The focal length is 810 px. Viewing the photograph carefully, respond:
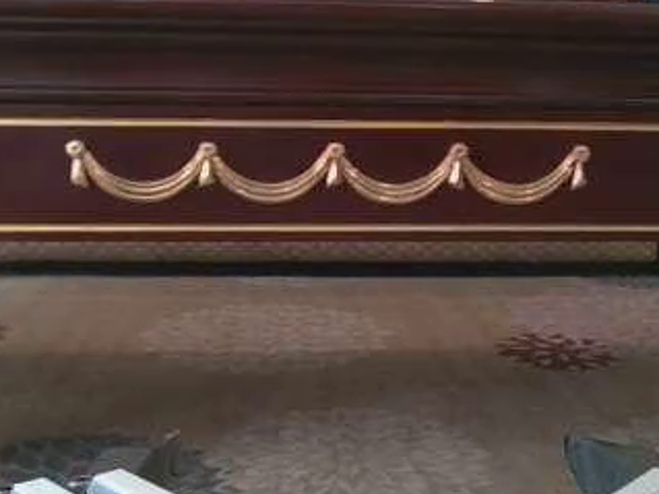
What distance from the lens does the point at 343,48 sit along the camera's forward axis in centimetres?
67.3

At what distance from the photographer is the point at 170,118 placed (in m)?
0.685

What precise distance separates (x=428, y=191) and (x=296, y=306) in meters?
0.994

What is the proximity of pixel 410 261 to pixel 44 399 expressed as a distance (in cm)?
102.4

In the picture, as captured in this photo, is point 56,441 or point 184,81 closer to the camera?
point 184,81

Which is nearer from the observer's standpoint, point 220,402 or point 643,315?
point 220,402

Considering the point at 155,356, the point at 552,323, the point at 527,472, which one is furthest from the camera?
the point at 552,323

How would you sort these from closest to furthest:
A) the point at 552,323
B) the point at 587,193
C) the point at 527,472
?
1. the point at 587,193
2. the point at 527,472
3. the point at 552,323

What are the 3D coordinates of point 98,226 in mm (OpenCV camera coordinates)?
(-200, -18, 701)

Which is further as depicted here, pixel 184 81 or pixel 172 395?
pixel 172 395

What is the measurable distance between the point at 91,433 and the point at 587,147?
2.292 feet

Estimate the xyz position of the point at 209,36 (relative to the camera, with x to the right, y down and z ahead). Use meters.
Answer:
(-0.097, -0.171, 0.659)

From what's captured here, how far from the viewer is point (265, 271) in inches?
78.04

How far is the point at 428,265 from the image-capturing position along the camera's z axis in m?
1.967

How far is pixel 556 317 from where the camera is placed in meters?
1.602

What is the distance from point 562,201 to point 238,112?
297mm

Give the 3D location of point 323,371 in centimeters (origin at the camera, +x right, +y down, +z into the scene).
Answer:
(-0.9, 19.6, 127.6)

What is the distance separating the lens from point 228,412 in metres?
1.105

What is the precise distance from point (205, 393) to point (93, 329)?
0.405 m

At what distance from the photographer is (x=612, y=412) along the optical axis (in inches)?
43.93

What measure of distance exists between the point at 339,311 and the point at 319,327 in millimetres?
131

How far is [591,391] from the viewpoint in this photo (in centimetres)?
119.9

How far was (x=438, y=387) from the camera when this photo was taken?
1.205 metres
